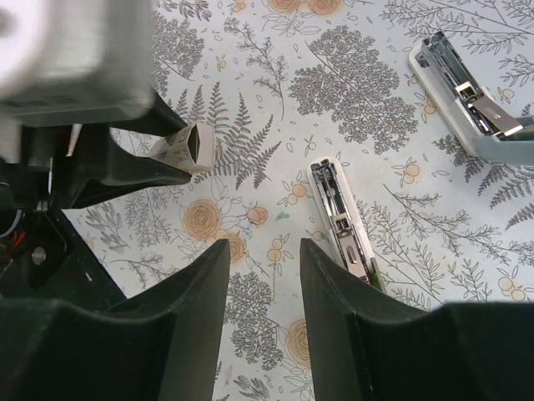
Q: From the camera's point of view, is the small beige-white box or the stapler at pixel (342, 220) farther away? Reply in plain English.
A: When the stapler at pixel (342, 220) and the small beige-white box are compared by camera distance, the farther is the stapler.
Q: Teleop here, how wide is the small beige-white box so I can set the jaws? Reply in plain English.
A: Width-wise, the small beige-white box comes in at 0.026 m.
Q: Report the point-to-point distance between the stapler at pixel (342, 220) and the small beige-white box at pixel (188, 149). Reply in plain English.
A: From the stapler at pixel (342, 220) to the small beige-white box at pixel (188, 149) it is 0.125 m.
